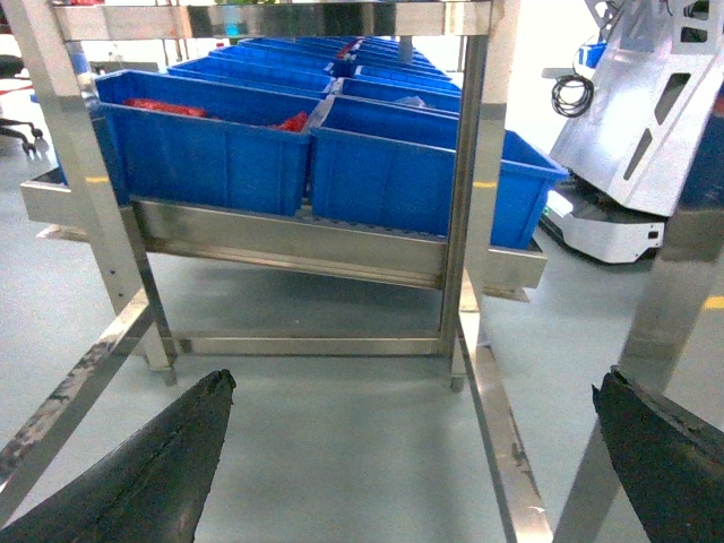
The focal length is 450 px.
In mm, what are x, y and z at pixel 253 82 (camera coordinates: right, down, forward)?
(-363, -635, 1432)

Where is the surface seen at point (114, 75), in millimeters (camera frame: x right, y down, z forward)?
(-558, -457, 994)

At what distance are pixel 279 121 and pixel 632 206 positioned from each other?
3.384ft

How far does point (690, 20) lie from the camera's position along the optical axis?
3.713 ft

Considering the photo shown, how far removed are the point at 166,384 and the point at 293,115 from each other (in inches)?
26.26

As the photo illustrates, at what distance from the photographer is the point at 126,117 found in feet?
2.586

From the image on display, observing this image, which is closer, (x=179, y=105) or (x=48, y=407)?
(x=48, y=407)

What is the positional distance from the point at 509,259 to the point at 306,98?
0.604 m

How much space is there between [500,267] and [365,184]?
303mm

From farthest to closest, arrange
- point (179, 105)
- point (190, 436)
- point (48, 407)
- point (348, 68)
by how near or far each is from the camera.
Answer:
1. point (348, 68)
2. point (179, 105)
3. point (48, 407)
4. point (190, 436)

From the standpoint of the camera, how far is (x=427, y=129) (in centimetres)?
111.0

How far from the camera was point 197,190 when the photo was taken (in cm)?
86.1

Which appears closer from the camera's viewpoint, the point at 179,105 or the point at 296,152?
the point at 296,152

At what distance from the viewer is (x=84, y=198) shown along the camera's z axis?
2.485 feet

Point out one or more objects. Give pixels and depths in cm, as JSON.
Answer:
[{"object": "white machine", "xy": [634, 126], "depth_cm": 126.5}]

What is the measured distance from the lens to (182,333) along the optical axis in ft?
3.087

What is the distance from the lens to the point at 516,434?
571mm

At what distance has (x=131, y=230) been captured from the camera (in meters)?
0.748
